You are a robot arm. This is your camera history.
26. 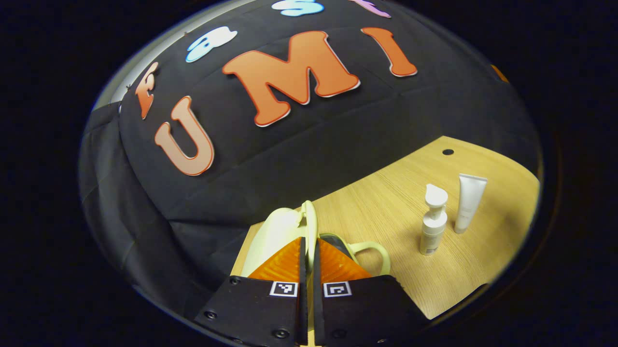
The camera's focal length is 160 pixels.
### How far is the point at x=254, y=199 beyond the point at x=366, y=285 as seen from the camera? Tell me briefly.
by 297 mm

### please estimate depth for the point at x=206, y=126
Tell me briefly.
Roughly 240 mm.

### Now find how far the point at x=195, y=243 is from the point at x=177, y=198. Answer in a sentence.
I get 182 mm.

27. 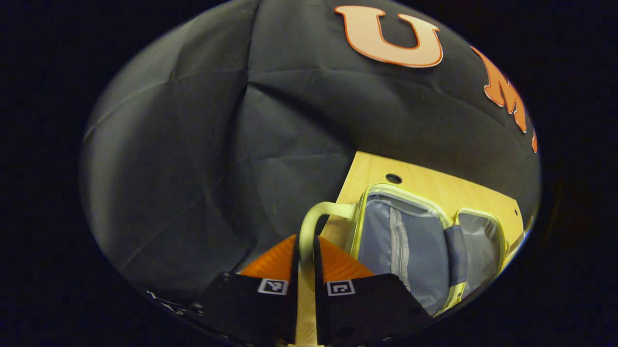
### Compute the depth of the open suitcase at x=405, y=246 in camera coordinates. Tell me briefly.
193 mm or so.

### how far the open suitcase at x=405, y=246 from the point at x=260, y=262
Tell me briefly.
About 229 mm.

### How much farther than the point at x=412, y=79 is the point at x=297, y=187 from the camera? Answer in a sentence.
The point at x=297, y=187 is 256 mm farther back.

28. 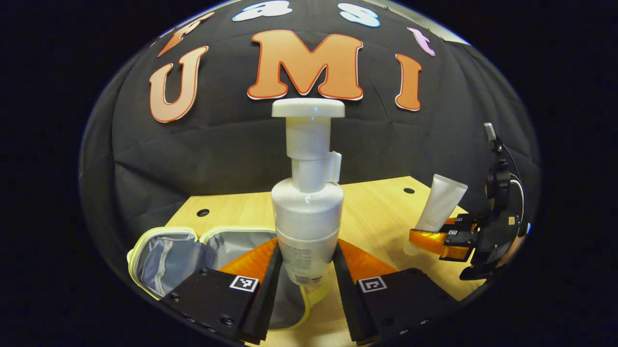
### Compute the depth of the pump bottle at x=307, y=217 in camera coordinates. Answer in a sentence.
It's roughly 82 mm from the lens.

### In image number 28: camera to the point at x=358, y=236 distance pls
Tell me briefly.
Looks like 397 mm.

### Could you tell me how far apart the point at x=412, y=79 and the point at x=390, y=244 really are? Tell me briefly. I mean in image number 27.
Somewhere around 466 mm.

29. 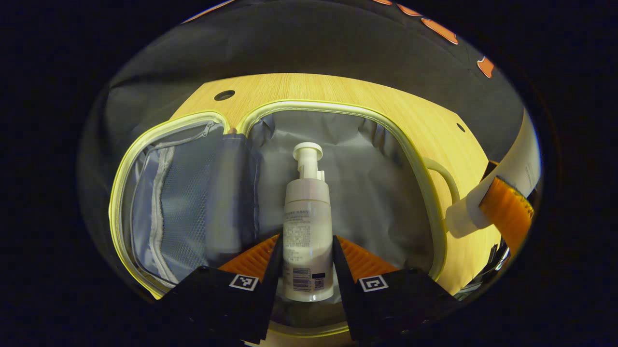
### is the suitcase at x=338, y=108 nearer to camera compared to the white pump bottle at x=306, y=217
no

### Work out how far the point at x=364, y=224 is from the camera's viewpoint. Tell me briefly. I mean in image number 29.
Looks like 175 mm.

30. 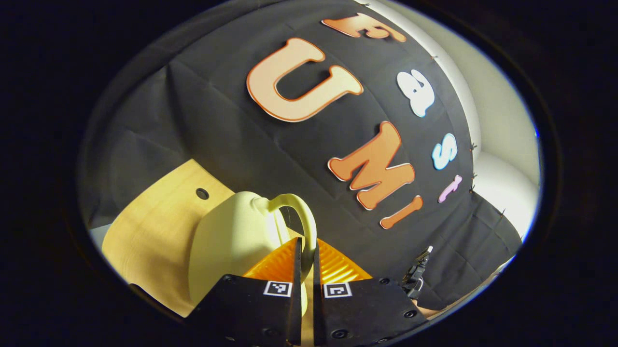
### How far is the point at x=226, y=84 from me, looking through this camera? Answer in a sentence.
The camera is 386 mm from the point at x=226, y=84.

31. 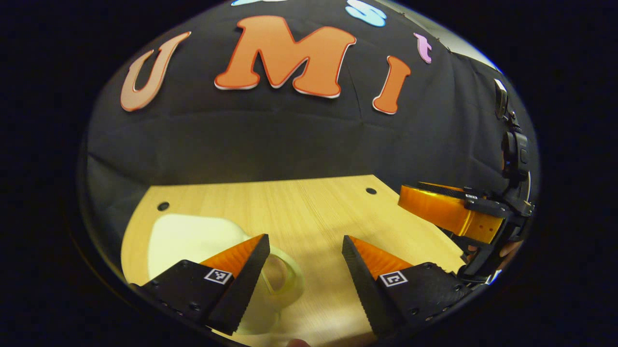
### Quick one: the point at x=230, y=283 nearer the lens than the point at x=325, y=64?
yes

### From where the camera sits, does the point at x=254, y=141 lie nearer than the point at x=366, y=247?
no

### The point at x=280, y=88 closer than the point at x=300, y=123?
yes

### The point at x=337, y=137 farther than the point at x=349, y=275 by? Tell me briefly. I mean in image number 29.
About 146 mm.

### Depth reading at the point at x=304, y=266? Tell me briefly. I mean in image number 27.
112 mm, roughly.

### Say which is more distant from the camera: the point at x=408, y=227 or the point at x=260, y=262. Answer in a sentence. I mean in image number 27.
It's the point at x=408, y=227.

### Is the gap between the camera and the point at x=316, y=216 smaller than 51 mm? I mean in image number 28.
no

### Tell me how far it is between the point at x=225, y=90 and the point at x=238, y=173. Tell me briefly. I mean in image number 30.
379 mm

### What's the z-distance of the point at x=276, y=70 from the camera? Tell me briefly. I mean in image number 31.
272 mm or so.

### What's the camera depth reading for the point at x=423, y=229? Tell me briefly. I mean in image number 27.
Close to 213 mm.

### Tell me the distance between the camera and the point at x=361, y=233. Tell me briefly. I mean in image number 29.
Roughly 170 mm.

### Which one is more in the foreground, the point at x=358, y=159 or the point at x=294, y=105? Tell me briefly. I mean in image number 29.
the point at x=294, y=105

